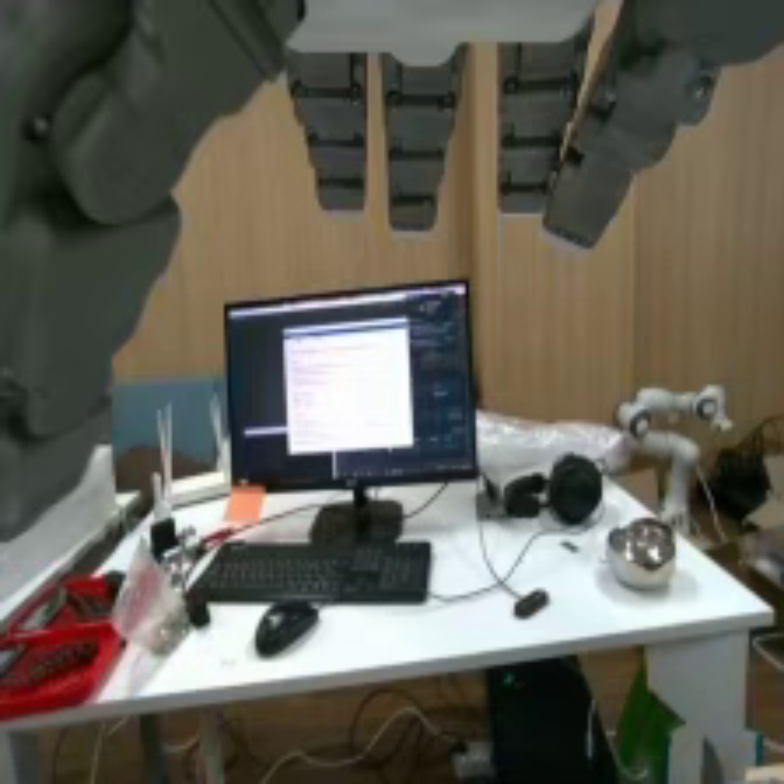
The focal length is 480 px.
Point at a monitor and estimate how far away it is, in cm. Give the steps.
Pixel: (355, 390)
Endpoints: (232, 422), (473, 406)
Span in the image = √((473 - 232)² + (422 - 406)²) = 242 px
Actual span ≈ 53.9 cm
Depth = focal length × actual span / span in the image = 480 × 53.9 / 242 = 106.9 cm
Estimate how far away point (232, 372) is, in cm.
108.4
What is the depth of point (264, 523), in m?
1.158
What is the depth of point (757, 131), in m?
2.821
